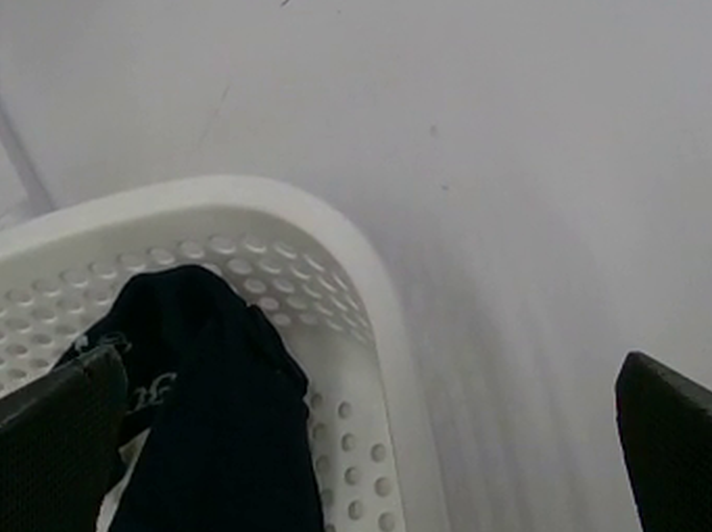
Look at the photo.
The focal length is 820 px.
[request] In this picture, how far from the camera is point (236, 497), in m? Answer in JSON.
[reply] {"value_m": 0.249}
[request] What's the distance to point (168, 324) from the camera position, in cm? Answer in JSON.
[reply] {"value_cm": 25.9}
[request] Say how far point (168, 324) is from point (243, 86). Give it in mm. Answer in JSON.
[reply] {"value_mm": 162}
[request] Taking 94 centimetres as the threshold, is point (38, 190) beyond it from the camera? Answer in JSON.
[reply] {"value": false}
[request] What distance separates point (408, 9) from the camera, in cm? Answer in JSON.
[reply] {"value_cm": 36.7}
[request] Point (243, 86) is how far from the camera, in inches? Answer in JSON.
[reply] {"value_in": 15.2}
